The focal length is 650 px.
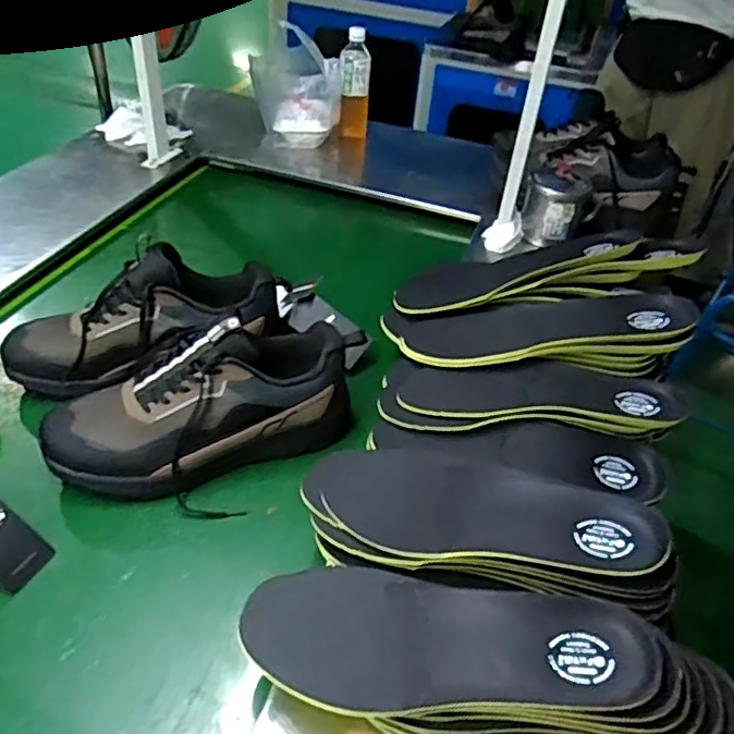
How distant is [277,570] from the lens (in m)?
0.615

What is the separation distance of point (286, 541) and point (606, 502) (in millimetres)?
303

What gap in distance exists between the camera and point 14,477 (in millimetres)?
663

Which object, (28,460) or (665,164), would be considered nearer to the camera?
(28,460)

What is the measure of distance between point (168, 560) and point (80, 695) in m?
0.133

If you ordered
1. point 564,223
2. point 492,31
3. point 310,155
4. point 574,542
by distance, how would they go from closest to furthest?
point 574,542
point 564,223
point 310,155
point 492,31

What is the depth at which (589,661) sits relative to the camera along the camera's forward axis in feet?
1.424

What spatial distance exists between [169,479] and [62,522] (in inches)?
4.25

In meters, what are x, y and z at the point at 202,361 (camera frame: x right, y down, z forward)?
(-0.161, -0.006, 0.630)

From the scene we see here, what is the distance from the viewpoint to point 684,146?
6.180 ft

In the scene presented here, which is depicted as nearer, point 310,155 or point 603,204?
point 603,204

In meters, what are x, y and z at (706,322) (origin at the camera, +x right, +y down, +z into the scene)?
(0.940, -0.122, 1.791)

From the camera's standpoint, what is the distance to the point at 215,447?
2.161 feet

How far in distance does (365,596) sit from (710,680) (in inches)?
9.87

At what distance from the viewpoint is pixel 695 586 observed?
1857 mm

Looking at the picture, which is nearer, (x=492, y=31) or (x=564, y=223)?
(x=564, y=223)

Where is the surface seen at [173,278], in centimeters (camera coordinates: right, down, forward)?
(-21.1, -9.7, 70.7)

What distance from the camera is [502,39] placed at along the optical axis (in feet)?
7.312

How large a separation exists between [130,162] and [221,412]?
75.6 centimetres

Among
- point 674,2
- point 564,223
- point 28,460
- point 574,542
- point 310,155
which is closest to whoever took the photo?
point 574,542

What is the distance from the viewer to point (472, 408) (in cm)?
68.3

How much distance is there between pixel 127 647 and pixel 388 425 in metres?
0.320

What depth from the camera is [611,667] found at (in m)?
0.429
